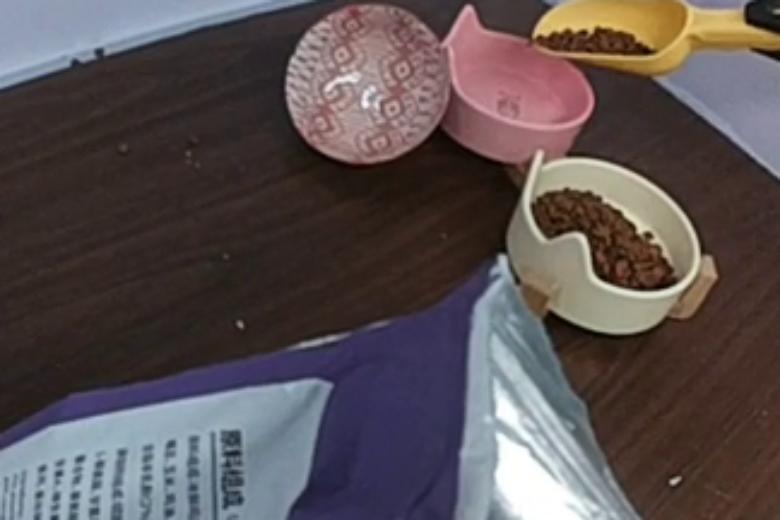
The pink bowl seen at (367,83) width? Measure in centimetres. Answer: Maybe 11.5 centimetres.
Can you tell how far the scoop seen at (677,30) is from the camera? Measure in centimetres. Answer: Approximately 52.2 centimetres.
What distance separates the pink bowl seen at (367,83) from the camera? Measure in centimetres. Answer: 59.1 centimetres.
